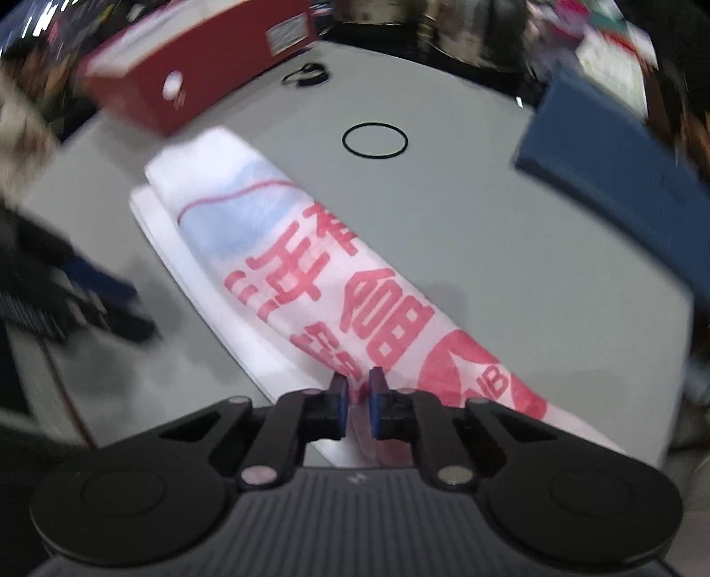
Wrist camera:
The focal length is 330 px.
Question: Tell which is farther away: the spot at 128,101 or the spot at 368,523. Format: JSON
Answer: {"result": "spot at 128,101"}

Question: Tell which is farther away: the spot at 206,429 or the spot at 334,204. Format: JSON
Answer: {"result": "spot at 334,204"}

Question: Tell which is farther away: the spot at 153,86 or the spot at 410,365. Format: JSON
Answer: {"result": "spot at 153,86"}

